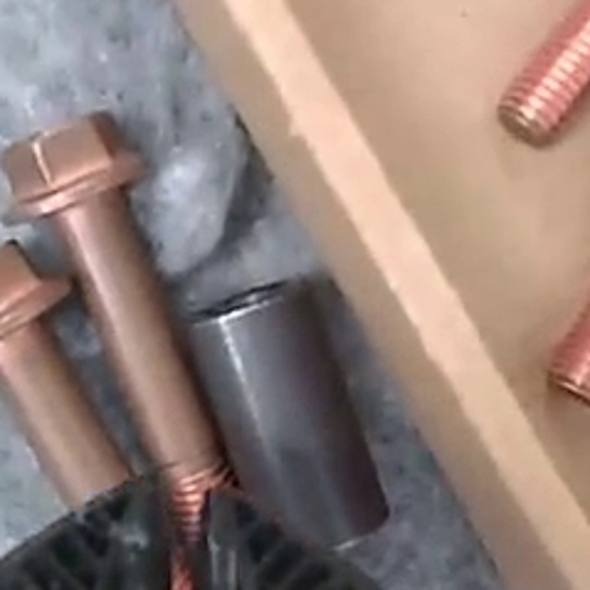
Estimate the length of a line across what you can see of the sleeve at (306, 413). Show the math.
Real size ≈ 1.8 cm
Opposite edges: (226, 442), (352, 398)
Size in pixels = √((352 - 226)² + (442 - 398)²) = 133 px
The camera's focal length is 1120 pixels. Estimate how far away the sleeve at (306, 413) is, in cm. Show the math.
Distance = focal length × real size / size in pixels = 1120 × 1.8 / 133 = 15.2 cm
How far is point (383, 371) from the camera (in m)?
0.16
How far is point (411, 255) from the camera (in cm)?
11.7
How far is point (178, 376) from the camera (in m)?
0.15
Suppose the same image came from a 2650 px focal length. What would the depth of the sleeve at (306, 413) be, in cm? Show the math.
Distance = focal length × real size / size in pixels = 2650 × 1.8 / 133 = 35.9 cm
